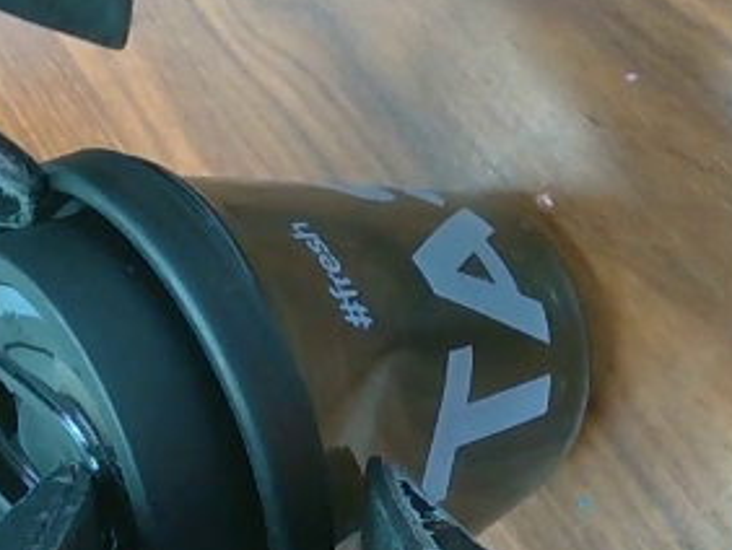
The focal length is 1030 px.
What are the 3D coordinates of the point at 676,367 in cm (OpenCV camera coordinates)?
(5.6, 1.7, 19.3)

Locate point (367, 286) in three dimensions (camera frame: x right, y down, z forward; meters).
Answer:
(0.000, 0.002, 0.146)

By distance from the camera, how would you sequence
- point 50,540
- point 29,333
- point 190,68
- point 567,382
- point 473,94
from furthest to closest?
point 190,68, point 473,94, point 567,382, point 29,333, point 50,540

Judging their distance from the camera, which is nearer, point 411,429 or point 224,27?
point 411,429

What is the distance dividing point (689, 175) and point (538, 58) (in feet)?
0.125

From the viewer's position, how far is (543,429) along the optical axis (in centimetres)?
18.1

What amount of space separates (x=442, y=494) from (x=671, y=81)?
84 mm

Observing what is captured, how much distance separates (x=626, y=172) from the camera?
0.196 meters

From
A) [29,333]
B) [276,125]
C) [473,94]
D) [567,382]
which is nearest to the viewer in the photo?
[29,333]

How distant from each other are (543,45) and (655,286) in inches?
2.00

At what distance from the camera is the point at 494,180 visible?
0.708ft

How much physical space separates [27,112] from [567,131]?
0.692ft

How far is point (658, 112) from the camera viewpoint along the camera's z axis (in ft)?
0.624

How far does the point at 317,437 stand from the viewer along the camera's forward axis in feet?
0.412

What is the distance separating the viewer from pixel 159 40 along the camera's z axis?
28.8 cm

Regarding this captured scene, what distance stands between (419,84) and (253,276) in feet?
0.355

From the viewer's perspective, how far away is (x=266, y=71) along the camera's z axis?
0.849 feet

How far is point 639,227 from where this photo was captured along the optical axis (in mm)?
195

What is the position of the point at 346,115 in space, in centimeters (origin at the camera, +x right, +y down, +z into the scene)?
(-0.5, -3.7, 24.2)

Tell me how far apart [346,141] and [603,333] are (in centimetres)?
7.7

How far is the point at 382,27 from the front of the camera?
0.231 m

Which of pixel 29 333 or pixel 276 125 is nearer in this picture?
pixel 29 333

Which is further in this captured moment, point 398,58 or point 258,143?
point 258,143
